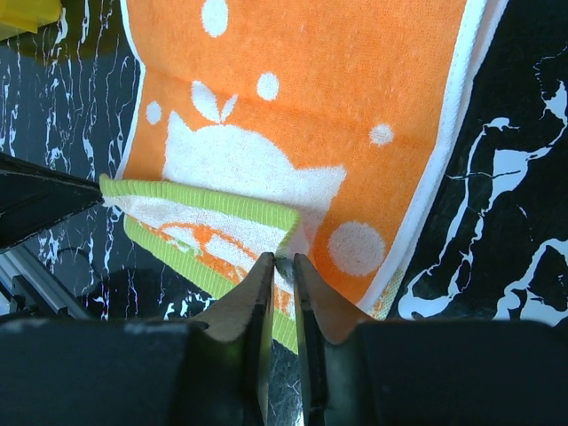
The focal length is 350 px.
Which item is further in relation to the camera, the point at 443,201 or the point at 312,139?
the point at 312,139

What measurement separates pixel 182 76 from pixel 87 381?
0.25m

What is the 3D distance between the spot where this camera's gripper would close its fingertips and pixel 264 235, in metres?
0.06

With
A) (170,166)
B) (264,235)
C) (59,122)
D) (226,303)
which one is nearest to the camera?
(226,303)

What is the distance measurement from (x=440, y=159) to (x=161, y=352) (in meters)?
0.15

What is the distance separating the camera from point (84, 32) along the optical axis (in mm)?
341

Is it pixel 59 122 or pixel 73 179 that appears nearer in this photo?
pixel 73 179

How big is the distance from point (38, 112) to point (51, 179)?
241 mm

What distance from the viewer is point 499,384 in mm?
31

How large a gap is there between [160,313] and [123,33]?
24.8 centimetres

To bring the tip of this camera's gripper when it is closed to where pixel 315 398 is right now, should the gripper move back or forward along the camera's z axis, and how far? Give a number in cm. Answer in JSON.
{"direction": "back", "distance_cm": 8.5}

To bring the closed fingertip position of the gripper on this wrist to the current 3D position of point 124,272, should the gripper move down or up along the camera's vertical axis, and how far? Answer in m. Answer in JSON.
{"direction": "down", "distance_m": 0.034}

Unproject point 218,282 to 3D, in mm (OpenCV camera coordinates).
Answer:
(-49, 47, 248)

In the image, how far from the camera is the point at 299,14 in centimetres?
18.3

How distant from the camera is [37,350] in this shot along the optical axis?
0.107 feet

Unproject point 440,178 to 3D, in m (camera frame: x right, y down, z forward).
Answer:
(0.070, -0.017, 0.158)

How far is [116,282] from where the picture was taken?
342 millimetres

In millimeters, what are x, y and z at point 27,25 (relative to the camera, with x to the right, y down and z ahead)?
(-277, -204, 367)

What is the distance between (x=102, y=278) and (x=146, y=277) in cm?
8.3

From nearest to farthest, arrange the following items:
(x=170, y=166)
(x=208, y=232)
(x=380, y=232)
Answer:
1. (x=380, y=232)
2. (x=208, y=232)
3. (x=170, y=166)

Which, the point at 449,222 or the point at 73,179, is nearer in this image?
the point at 449,222

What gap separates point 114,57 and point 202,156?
15.9 centimetres

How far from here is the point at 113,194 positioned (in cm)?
26.7

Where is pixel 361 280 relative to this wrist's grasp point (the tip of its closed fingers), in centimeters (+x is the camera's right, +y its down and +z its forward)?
(4.0, 1.4, 3.3)

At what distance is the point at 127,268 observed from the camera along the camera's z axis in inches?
12.94

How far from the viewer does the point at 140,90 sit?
0.28m

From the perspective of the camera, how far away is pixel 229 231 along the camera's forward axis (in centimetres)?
22.2
